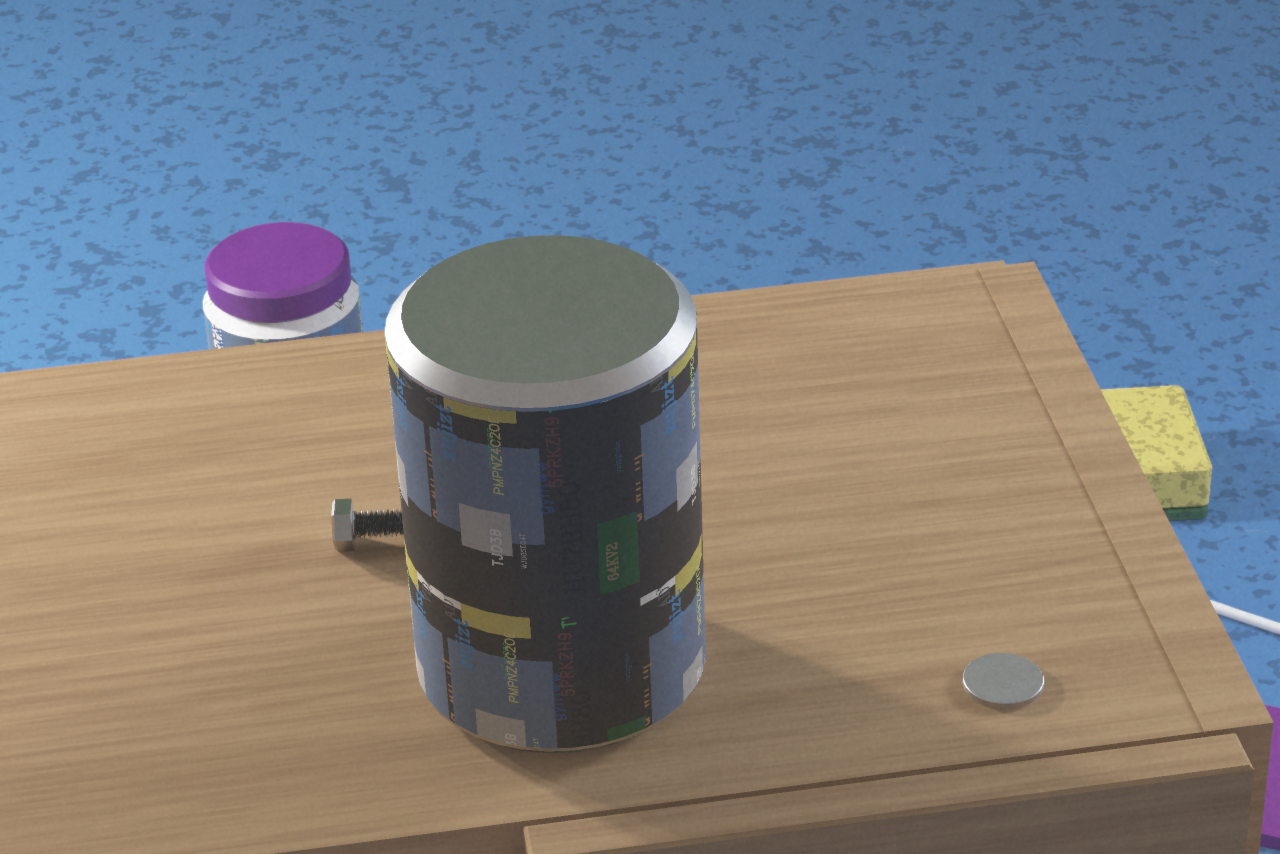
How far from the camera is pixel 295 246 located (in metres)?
1.26

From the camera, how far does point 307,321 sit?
4.083 feet

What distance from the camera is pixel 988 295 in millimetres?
919

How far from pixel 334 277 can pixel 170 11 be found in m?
0.51

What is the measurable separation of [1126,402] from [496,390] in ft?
2.15

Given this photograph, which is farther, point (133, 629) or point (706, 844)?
point (133, 629)

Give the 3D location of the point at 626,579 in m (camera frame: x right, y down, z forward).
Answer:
(-0.003, 0.036, 0.720)

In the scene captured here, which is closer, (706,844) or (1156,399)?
(706,844)

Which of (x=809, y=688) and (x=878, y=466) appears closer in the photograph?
(x=809, y=688)

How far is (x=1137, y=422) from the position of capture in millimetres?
1285

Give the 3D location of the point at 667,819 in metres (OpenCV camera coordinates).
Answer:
(0.007, 0.095, 0.728)

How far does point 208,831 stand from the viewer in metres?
0.73

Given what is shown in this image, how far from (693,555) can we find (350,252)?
2.502 feet

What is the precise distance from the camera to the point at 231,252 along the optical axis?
126.0 centimetres

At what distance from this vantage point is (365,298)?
1.44 metres

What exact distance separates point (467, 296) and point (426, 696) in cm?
10.9

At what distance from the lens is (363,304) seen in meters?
1.44

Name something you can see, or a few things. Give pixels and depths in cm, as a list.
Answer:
- coin (1003, 680): 76.4 cm
